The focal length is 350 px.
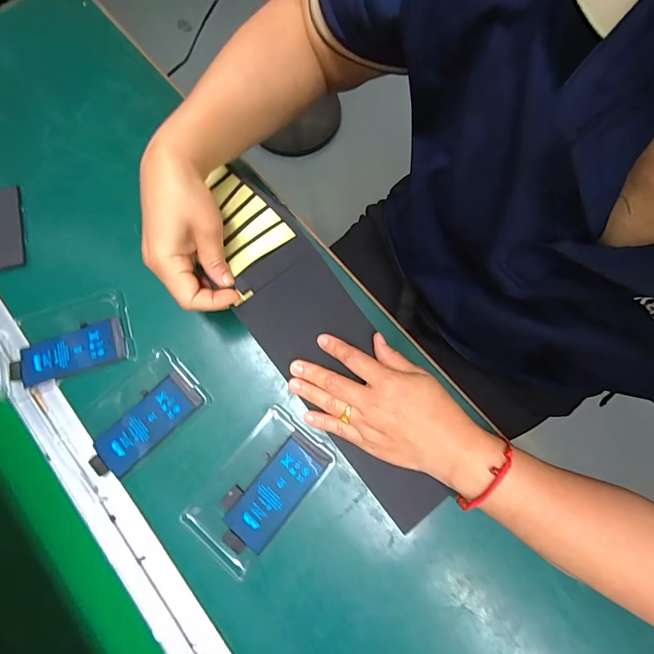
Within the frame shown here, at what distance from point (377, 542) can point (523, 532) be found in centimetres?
11.8

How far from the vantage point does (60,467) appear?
0.336m

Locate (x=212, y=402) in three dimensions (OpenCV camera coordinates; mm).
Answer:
(-111, 72, 339)

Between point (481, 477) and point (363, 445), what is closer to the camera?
point (481, 477)

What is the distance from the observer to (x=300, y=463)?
1.054 feet

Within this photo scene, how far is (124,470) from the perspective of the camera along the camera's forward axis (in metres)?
0.324

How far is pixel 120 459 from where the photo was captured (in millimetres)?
325

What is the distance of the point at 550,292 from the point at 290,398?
0.235 meters

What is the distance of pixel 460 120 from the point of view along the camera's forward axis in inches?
9.29

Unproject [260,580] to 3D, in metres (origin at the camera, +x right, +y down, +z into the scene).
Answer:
(-0.057, 0.216, 0.302)

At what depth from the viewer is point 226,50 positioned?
0.300m

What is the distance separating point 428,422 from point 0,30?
0.712 m

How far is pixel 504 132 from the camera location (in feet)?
0.704

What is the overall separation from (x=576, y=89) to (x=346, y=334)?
23.8 centimetres

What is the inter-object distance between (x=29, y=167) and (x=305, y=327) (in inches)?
15.11

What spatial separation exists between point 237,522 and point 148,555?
0.092 metres

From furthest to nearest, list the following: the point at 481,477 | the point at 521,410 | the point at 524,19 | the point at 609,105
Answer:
the point at 521,410, the point at 481,477, the point at 524,19, the point at 609,105

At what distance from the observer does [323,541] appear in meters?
0.310

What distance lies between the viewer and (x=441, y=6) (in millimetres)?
196

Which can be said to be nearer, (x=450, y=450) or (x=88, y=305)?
(x=450, y=450)

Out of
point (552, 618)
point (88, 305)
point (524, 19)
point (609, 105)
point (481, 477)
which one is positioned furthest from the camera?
point (88, 305)

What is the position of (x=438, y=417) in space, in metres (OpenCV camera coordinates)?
(0.091, 0.074, 0.289)

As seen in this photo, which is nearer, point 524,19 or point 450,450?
point 524,19
